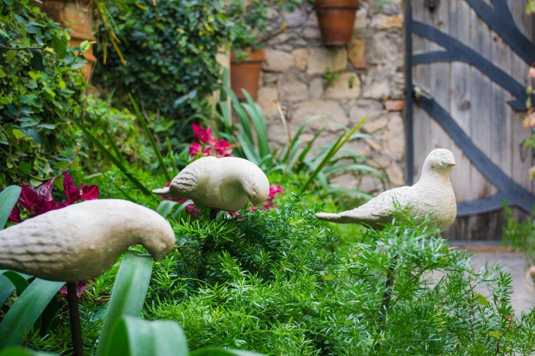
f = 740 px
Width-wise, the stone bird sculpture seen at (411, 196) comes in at 9 centimeters.
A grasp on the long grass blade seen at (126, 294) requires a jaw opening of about 5 centimeters.
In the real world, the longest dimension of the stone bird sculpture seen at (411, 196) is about 23 centimeters.
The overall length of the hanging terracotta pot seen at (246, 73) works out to 21 centimeters.
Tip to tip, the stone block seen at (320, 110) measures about 24 centimeters.
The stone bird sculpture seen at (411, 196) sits 128 centimeters from the camera.
